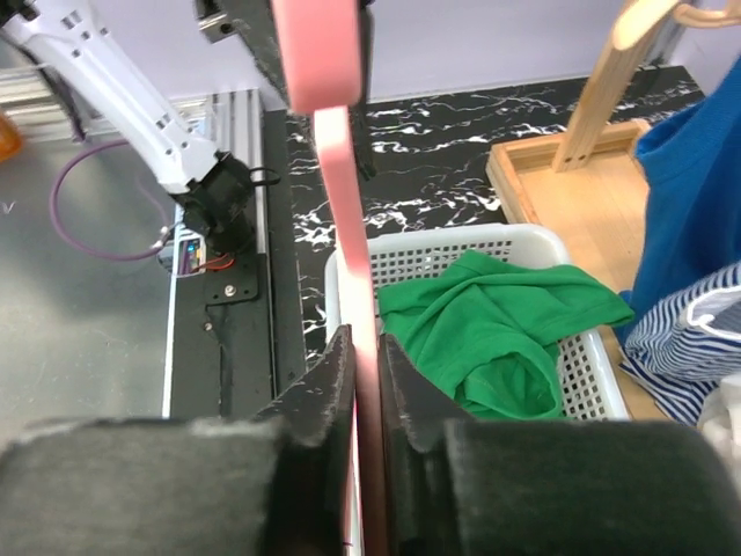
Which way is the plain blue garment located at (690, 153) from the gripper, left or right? The plain blue garment located at (690, 153)? right.
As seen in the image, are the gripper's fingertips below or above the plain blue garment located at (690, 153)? The gripper's fingertips appear below the plain blue garment located at (690, 153) in the image.
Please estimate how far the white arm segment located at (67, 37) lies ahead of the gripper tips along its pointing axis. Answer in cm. 32.5 cm along the approach axis.
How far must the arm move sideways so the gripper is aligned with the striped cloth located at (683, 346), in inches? Just about 7.9 in right.
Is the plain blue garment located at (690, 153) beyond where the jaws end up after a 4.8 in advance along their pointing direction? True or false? True
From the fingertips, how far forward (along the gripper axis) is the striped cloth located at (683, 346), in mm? Looks like 72 mm.
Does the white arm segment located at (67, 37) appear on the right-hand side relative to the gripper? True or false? False
